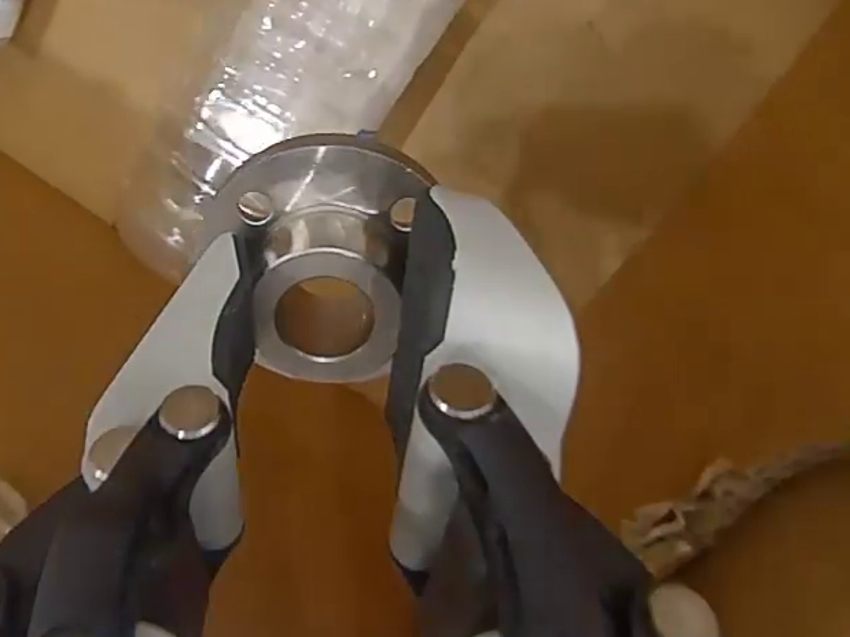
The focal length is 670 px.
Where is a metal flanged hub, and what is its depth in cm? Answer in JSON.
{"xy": [317, 201], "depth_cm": 13.3}
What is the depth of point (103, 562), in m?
0.067
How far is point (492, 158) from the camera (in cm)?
22.5
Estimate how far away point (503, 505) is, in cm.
7.4
